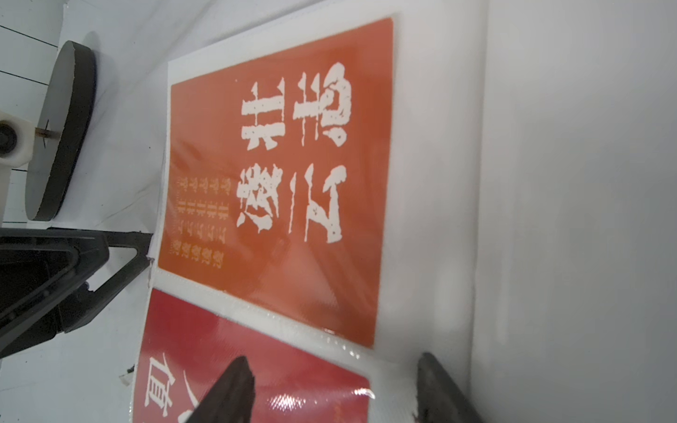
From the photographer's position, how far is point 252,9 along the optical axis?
0.564 ft

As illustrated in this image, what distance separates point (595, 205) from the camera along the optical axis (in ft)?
0.254

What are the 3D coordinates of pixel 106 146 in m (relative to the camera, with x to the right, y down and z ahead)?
(-0.228, -0.060, 0.301)

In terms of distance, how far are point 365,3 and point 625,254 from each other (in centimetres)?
10.8

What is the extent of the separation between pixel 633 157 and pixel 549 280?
3.3cm

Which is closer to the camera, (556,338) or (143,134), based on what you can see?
(556,338)

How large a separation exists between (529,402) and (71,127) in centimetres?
44.1

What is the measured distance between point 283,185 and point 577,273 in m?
0.102

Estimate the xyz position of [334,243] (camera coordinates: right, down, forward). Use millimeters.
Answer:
(-2, 11, 118)

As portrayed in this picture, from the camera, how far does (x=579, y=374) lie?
78 millimetres

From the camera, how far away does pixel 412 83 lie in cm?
10.4

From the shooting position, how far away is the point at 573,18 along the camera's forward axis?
0.081m

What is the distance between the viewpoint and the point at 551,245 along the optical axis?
0.082 m

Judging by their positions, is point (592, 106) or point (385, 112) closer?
point (592, 106)

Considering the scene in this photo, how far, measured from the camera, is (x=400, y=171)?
0.345 ft

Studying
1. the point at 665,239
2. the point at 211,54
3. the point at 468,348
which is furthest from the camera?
the point at 211,54

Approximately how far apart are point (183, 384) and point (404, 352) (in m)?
0.129

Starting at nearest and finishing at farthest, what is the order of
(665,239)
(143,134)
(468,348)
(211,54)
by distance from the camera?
(665,239), (468,348), (211,54), (143,134)

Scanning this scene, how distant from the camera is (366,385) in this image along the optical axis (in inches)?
4.26

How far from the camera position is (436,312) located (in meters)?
0.098

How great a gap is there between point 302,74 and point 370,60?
0.109 ft

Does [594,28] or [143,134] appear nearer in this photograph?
[594,28]

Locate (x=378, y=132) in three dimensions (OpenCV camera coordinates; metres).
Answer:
(0.014, -0.026, 0.109)
